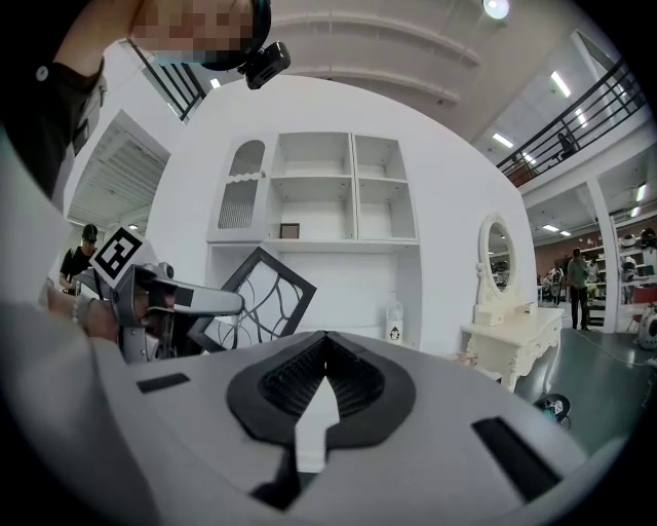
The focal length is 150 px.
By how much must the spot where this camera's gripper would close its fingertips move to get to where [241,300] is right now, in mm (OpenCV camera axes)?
(-99, -2, 65)

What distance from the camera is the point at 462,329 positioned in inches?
32.49

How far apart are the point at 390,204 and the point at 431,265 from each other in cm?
46.7

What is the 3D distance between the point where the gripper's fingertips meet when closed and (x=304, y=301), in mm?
124

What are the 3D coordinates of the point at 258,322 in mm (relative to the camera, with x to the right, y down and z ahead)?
(-93, 83, 186)

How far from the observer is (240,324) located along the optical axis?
17.4 cm

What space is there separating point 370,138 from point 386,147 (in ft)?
0.424

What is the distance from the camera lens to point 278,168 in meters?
0.769

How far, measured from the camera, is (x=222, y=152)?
3.181 ft

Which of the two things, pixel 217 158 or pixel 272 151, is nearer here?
pixel 272 151

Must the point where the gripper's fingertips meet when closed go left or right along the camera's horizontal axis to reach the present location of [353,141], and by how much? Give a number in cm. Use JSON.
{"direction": "right", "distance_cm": 14.3}

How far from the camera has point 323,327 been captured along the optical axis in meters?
0.830

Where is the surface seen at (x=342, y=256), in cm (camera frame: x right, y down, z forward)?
(8.1, -1.6, 88.9)

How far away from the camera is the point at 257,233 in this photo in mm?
621

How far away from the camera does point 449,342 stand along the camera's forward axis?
81.8cm

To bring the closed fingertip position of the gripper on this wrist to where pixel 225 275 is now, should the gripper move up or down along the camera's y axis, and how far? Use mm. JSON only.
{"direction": "down", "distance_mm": 38}

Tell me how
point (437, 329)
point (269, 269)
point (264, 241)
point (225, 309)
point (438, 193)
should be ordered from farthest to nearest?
point (438, 193), point (437, 329), point (264, 241), point (269, 269), point (225, 309)

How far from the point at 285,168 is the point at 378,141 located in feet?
1.975

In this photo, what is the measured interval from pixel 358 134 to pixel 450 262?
987 mm

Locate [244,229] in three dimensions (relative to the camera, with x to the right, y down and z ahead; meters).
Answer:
(-0.364, -0.128, 0.622)

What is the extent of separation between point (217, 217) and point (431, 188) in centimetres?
136.2

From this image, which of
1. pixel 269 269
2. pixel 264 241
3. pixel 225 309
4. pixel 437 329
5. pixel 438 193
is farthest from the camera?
pixel 438 193

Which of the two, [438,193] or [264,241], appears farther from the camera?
[438,193]

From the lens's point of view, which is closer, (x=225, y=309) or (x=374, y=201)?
(x=225, y=309)

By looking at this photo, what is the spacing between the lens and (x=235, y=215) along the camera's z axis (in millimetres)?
636

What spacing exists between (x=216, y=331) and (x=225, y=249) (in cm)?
65.8

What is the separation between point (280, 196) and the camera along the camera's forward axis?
847 millimetres
